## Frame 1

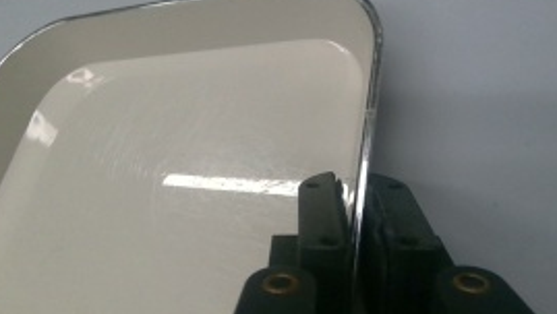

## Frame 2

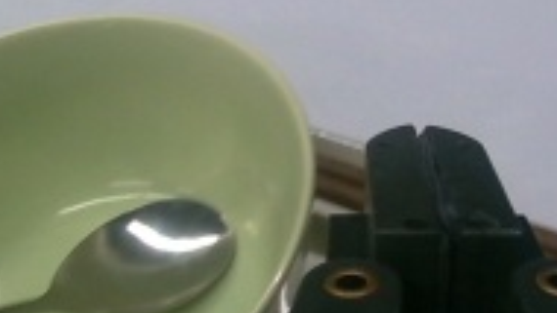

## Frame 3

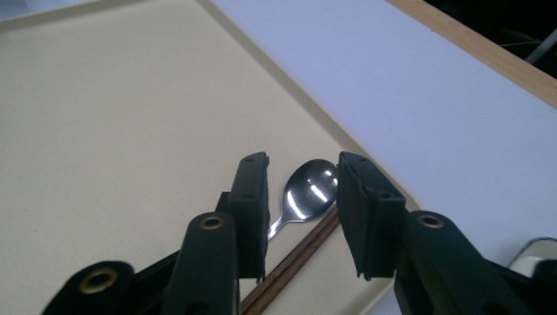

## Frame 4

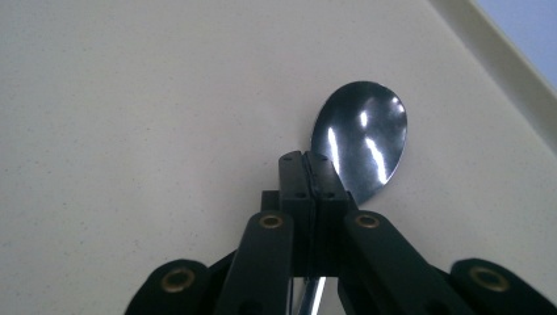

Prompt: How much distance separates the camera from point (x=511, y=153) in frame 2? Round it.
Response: Roughly 21 centimetres.

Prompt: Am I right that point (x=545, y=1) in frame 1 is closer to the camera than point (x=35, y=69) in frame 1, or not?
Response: yes

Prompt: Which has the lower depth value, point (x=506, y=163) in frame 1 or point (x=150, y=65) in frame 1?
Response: Point (x=506, y=163) in frame 1 is closer.

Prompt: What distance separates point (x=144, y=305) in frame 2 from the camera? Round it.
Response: The depth is 18 centimetres.

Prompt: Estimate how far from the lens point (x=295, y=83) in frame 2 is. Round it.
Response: Somewhere near 25 centimetres.

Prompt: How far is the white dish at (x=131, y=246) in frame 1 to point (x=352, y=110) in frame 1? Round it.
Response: Looks like 7 centimetres.

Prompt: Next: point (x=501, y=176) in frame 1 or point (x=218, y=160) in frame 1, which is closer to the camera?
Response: The nearer one is point (x=501, y=176) in frame 1.

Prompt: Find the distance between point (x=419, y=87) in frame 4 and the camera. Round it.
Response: It's roughly 14 centimetres from the lens.

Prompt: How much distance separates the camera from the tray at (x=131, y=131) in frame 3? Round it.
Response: Maybe 23 centimetres.

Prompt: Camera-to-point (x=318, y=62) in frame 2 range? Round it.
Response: I'd estimate 26 centimetres.

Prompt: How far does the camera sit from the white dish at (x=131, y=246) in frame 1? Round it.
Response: About 13 centimetres from the camera.

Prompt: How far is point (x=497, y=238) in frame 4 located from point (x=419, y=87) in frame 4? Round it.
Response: Somewhere around 7 centimetres.

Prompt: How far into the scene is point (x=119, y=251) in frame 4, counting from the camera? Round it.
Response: It's 10 centimetres away.

